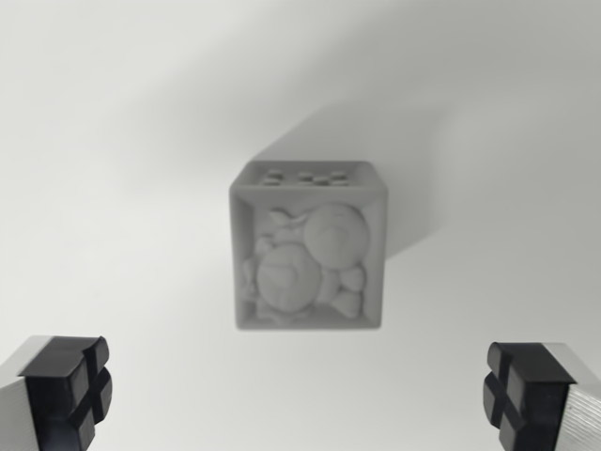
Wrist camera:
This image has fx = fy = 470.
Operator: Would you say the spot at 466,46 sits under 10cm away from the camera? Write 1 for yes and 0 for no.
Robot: 0
